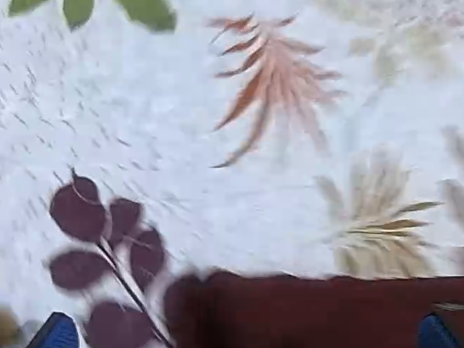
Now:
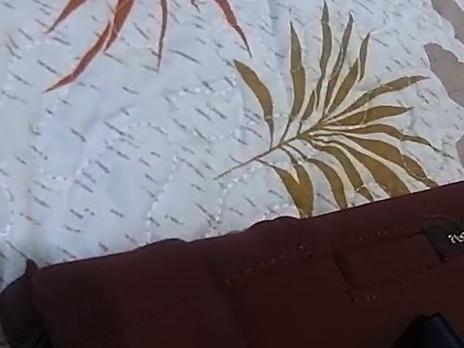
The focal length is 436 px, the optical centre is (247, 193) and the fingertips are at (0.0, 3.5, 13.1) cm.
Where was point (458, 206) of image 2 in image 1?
[459, 291]
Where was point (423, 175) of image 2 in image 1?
[431, 269]
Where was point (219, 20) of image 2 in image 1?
[316, 145]
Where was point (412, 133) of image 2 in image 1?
[428, 240]
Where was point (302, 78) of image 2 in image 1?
[361, 194]
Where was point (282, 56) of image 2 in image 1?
[351, 178]
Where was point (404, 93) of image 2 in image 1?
[426, 213]
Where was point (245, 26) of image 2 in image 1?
[331, 153]
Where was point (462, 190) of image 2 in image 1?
[461, 282]
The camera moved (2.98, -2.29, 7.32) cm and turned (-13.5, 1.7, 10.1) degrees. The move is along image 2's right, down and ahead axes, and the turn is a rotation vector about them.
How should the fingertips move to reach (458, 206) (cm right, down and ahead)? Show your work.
In image 1: (459, 291)
Lens distortion: too large to triangulate
Depth by eye ≈ 14.8 cm
Right of the camera ≈ 7.8 cm
Down from the camera ≈ 0.5 cm
From the fingertips = (right, down, depth) - fingertips = (7.8, 0.5, 14.8) - (0.0, 3.5, 13.1) = (7.8, -3.0, 1.7) cm
Between the fingers? no
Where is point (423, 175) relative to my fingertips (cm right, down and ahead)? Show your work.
In image 1: (431, 269)
Lens distortion: too large to triangulate
Depth by eye ≈ 16.0 cm
Right of the camera ≈ 6.9 cm
Down from the camera ≈ -0.7 cm
From the fingertips = (right, down, depth) - fingertips = (6.9, -0.7, 16.0) - (0.0, 3.5, 13.1) = (6.9, -4.2, 2.9) cm
Between the fingers? no
